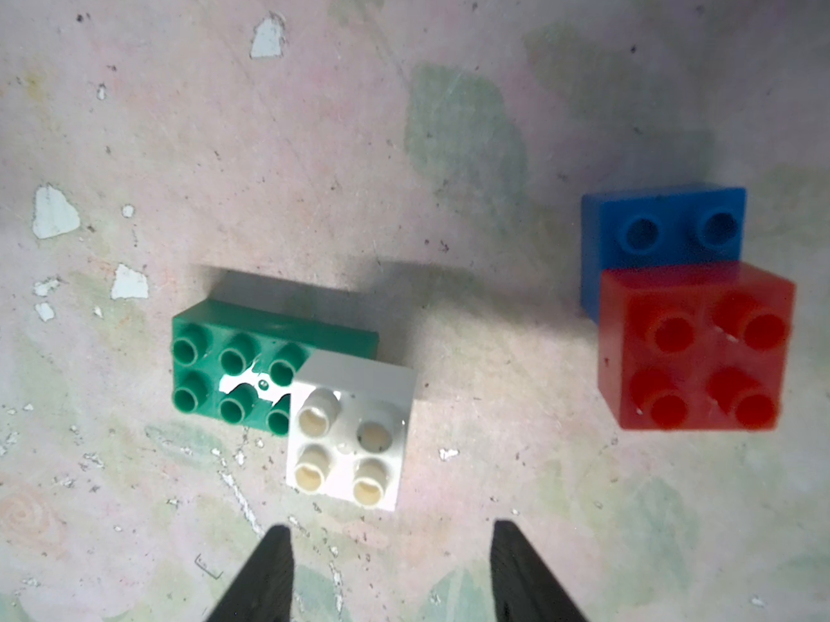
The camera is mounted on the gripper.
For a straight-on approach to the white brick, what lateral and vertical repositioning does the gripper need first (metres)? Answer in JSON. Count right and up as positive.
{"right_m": -0.008, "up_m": 0.009}

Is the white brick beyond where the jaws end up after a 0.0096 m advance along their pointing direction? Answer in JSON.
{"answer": true}

